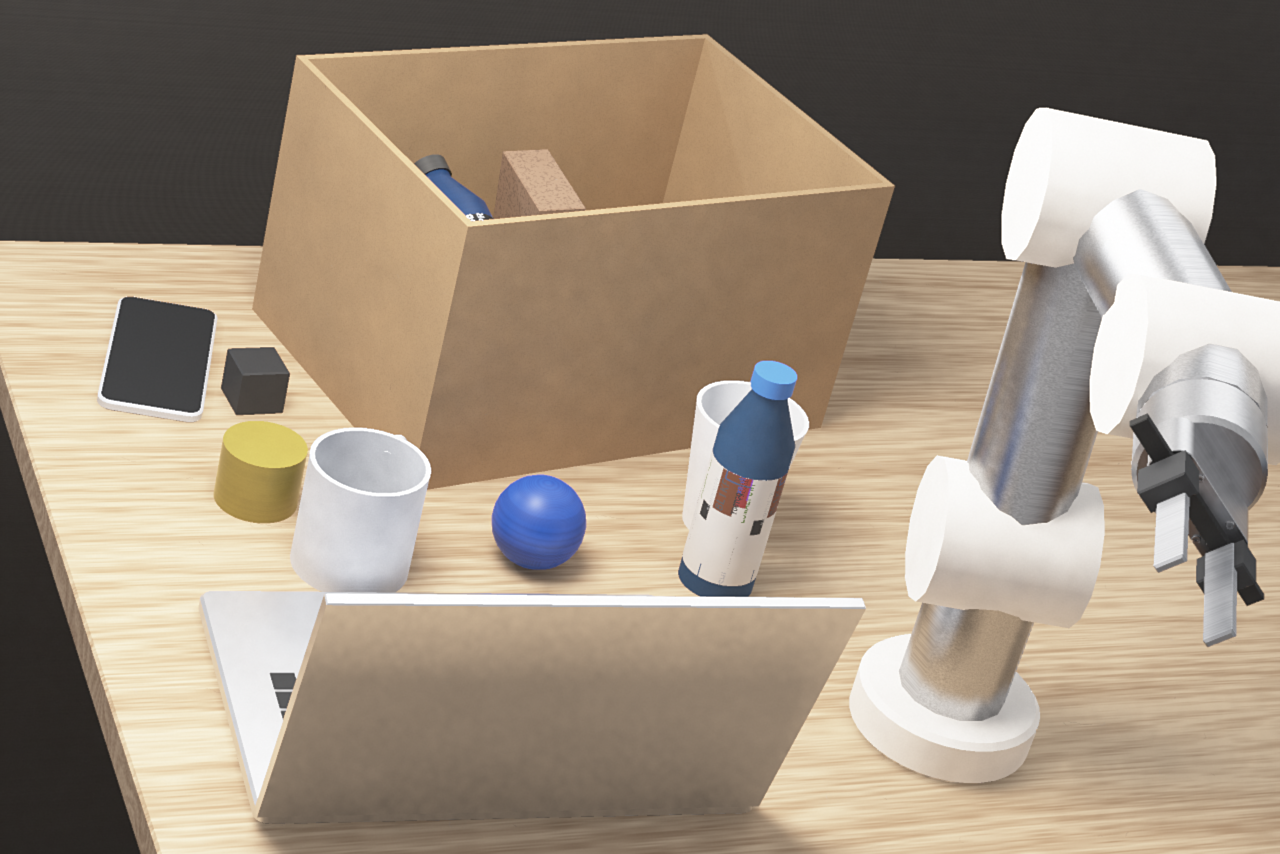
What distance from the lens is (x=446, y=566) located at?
6.227 ft

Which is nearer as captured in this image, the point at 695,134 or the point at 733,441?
the point at 733,441

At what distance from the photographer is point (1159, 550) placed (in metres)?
1.415

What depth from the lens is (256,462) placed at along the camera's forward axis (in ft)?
6.133

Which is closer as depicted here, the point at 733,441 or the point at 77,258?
the point at 733,441

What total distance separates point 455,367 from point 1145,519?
600mm

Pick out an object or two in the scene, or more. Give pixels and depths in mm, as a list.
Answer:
- phone (158,359): 2027 mm
- cylinder (260,472): 1869 mm

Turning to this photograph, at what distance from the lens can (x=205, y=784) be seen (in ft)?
5.398

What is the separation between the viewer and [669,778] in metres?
1.688

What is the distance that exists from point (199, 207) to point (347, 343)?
1.622 feet

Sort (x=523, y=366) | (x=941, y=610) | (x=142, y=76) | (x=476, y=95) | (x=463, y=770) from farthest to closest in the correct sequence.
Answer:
(x=142, y=76) > (x=476, y=95) > (x=523, y=366) > (x=941, y=610) > (x=463, y=770)

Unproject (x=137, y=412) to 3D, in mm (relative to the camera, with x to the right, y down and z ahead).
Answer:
(-363, -10, 1970)

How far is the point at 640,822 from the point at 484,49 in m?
0.686

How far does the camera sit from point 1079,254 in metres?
1.661

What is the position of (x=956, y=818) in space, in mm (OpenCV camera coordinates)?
(207, 256, 1785)

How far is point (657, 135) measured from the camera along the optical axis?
7.427 feet

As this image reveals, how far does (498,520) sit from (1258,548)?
25.86 inches

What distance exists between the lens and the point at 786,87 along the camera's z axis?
261.1 centimetres
